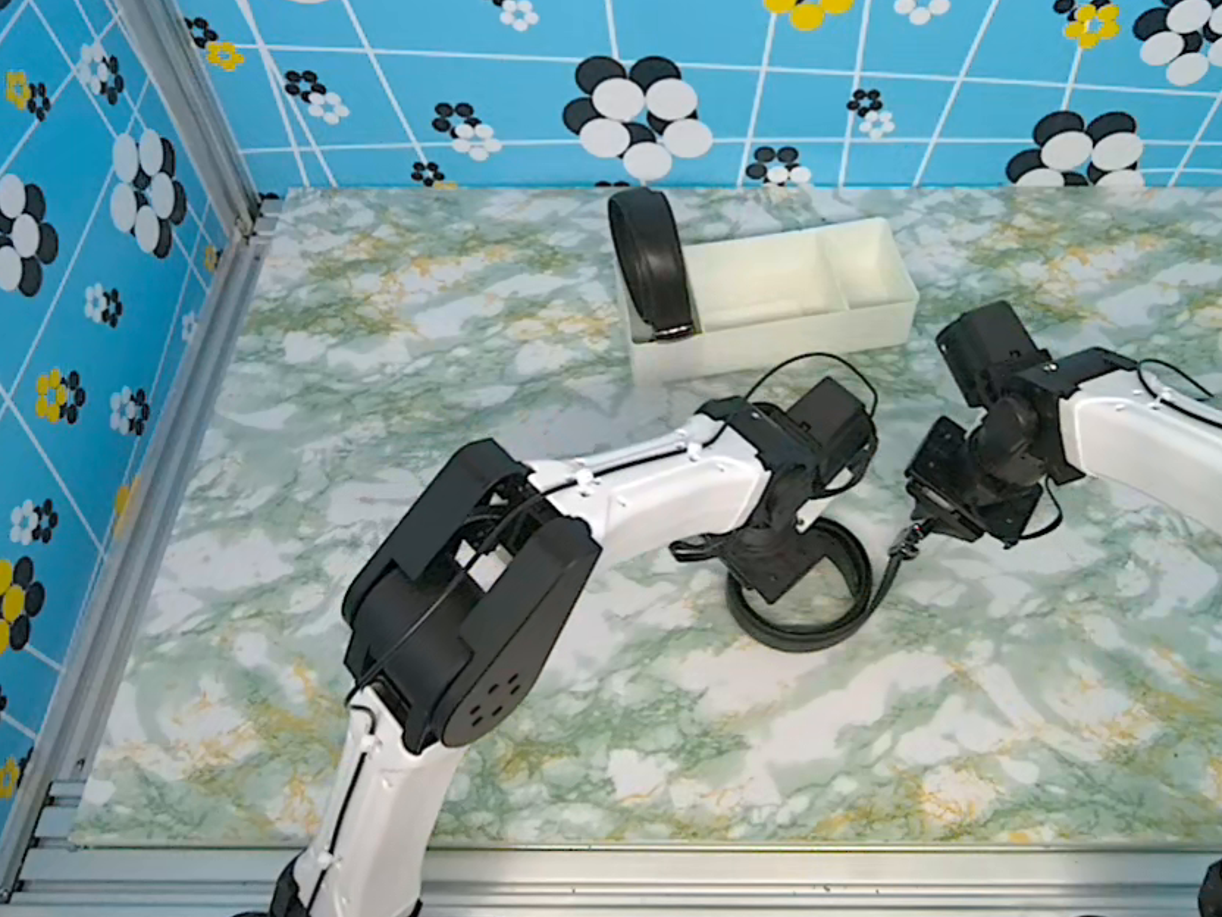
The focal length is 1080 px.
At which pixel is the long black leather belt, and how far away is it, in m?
(657, 290), 0.975 m
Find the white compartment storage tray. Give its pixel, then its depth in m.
(811, 294), 1.135 m
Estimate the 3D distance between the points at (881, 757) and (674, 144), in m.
0.67
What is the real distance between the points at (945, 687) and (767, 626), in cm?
15.4
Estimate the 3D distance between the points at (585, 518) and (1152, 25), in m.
0.84
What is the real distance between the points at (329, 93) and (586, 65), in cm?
28.0
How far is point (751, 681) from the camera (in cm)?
88.9
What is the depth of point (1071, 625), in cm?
92.0
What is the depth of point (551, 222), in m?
1.22
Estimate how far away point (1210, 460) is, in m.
0.58
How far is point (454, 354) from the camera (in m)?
1.10
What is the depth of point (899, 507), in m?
0.99
